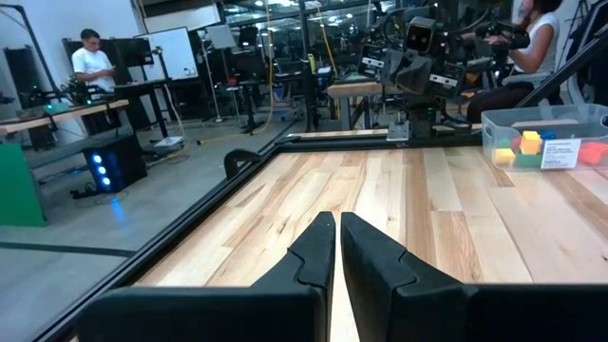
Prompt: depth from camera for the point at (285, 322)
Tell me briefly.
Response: The point at (285, 322) sits about 0.04 m away.

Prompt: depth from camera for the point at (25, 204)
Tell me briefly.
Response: The point at (25, 204) sits about 2.20 m away.

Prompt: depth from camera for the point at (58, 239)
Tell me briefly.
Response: The point at (58, 239) sits about 2.00 m away.

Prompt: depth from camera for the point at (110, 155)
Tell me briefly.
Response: The point at (110, 155) sits about 2.53 m away.

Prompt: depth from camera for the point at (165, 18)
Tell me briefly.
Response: The point at (165, 18) sits about 3.15 m away.

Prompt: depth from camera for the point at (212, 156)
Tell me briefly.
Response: The point at (212, 156) sits about 3.01 m away.

